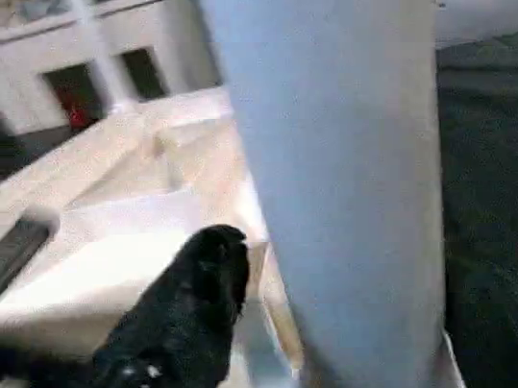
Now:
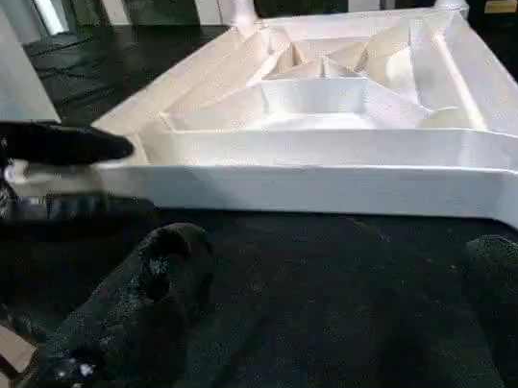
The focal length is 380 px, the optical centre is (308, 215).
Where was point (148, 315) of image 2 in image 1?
on the gripper
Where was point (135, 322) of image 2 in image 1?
on the gripper
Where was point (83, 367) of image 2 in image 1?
on the gripper
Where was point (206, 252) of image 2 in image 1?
on the gripper
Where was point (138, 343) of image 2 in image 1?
on the gripper
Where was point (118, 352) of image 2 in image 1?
on the gripper
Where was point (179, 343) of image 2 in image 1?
on the gripper
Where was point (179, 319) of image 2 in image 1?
on the gripper
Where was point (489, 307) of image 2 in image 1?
on the gripper
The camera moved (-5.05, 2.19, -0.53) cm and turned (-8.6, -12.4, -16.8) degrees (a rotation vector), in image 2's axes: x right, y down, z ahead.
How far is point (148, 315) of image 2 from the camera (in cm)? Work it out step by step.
In image 1: it moves with the camera, so can't triangulate
Depth by eye ≈ 6.6 cm
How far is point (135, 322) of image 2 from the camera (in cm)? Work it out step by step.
In image 1: it moves with the camera, so can't triangulate
Depth by eye ≈ 6.3 cm
